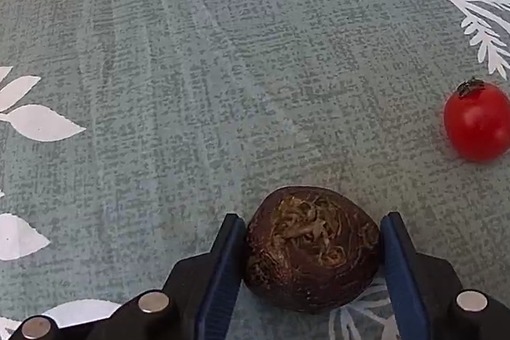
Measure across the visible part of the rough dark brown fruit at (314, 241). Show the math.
Physical span ≈ 3.7 cm
Edges: (308, 313), (319, 186)
Apparent span = sqrt((319 - 308)^2 + (313 - 186)^2) = 127 px
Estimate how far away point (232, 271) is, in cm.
10.0
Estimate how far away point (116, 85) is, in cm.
16.1
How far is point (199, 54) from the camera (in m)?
0.173
